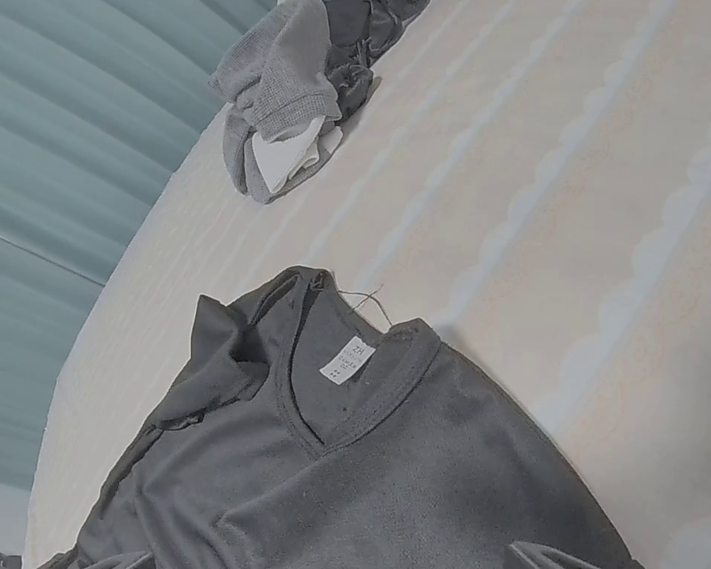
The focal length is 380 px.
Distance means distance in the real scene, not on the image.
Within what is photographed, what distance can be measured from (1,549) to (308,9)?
2.809 meters

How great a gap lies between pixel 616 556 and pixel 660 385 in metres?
0.065

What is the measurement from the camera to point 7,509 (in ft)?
5.042

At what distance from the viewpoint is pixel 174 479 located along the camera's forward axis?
294 mm

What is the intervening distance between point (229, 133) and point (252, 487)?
434 millimetres

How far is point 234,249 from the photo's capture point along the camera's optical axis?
0.451 meters

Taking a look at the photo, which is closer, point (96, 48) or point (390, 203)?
point (390, 203)

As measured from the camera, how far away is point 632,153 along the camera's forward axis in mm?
177

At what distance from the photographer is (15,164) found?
1163mm

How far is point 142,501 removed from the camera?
0.315m

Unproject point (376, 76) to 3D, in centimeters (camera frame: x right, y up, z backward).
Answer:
(2.7, 24.2, -43.5)

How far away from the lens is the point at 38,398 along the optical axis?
1.555m

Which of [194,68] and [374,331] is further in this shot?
[194,68]

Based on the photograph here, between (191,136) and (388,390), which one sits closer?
(388,390)

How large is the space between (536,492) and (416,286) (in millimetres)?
134

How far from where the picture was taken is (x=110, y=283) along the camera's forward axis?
1166 mm

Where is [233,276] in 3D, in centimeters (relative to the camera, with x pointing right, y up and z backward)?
(-13.5, 1.1, -41.7)

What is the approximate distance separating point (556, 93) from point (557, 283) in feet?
0.472

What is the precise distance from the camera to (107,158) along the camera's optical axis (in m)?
1.337

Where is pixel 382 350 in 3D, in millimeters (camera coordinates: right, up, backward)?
(15, -35, -207)

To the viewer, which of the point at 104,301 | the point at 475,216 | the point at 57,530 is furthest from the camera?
the point at 104,301

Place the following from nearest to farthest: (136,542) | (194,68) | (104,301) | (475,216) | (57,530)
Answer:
(475,216)
(136,542)
(57,530)
(104,301)
(194,68)

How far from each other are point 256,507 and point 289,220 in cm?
27.0
